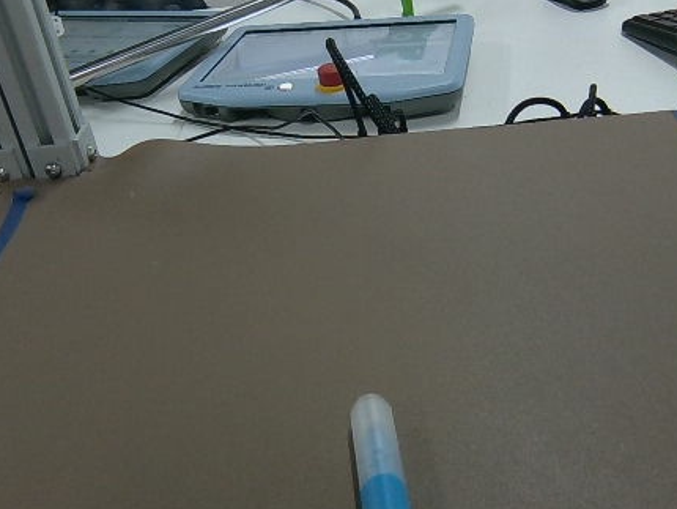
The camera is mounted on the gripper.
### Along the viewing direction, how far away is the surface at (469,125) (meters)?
I'd say 0.696 meters.

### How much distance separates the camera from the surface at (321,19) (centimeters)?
96.8 centimeters, roughly.

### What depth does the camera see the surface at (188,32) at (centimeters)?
Its depth is about 82.3 centimeters.

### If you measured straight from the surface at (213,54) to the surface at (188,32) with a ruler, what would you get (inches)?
Approximately 1.5 inches.

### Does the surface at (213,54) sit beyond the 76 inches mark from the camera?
No.

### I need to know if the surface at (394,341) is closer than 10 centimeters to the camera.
No.

